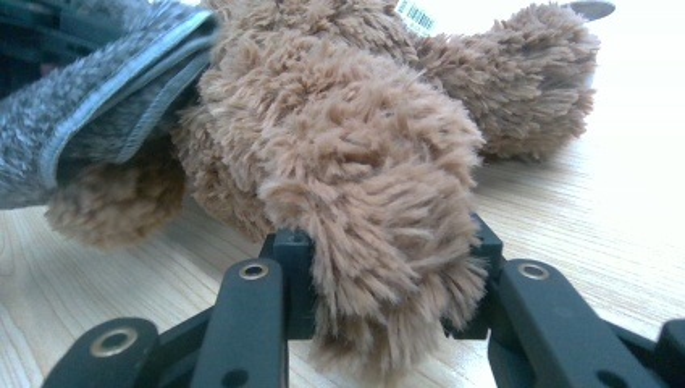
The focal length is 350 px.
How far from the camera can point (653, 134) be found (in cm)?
18.0

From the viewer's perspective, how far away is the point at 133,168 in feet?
0.55

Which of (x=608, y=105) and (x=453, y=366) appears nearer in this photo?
(x=453, y=366)

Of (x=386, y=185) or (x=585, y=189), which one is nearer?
(x=386, y=185)

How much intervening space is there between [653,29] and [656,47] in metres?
0.03

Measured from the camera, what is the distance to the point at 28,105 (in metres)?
0.14

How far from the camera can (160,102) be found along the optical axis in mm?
142

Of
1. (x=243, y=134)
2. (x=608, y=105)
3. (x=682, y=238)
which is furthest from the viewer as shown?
(x=608, y=105)

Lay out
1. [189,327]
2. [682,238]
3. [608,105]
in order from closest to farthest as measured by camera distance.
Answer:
[189,327] < [682,238] < [608,105]

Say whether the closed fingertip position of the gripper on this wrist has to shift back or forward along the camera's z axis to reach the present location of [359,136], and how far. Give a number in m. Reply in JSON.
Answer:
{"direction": "back", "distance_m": 0.028}

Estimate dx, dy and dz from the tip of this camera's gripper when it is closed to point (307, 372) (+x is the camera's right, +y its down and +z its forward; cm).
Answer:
(-2.1, 6.0, 1.7)

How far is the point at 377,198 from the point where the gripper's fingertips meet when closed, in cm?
3.4

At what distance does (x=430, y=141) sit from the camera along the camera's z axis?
0.270 ft

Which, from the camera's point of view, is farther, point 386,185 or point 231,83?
point 231,83

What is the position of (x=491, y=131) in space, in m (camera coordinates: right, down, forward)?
(0.076, -0.031, 0.178)

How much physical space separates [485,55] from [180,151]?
0.15 metres

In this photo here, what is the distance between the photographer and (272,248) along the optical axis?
8.3cm

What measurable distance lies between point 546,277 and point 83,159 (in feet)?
0.57

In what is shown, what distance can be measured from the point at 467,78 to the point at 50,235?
0.31 metres

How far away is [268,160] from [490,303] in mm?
63

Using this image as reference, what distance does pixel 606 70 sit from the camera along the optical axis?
0.23m

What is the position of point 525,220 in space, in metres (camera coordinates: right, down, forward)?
(0.086, 0.013, 0.163)

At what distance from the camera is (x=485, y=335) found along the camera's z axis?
8.2cm

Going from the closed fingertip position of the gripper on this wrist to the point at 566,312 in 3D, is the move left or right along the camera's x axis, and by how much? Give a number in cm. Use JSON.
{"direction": "right", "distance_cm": 2.9}

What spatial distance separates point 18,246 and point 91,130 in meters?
0.20

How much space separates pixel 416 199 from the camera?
77mm

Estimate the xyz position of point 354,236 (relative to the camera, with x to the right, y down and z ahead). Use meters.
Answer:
(0.003, 0.009, 0.076)
